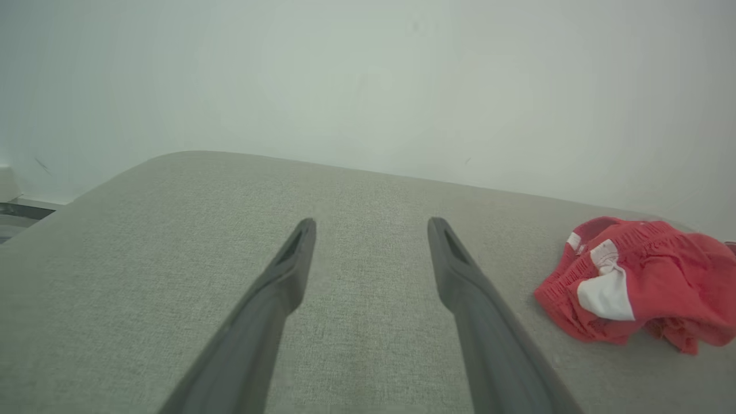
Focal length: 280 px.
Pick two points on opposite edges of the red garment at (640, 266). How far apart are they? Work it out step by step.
Physical size ~ 9.2 cm
Edge pixels: (632, 333), (646, 221)
Size in pixels = sqrt((646 - 632)**2 + (333 - 221)**2) = 113 px
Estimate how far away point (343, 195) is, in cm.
37.3
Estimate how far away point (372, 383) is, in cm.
18.5
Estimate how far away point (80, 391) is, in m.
0.157
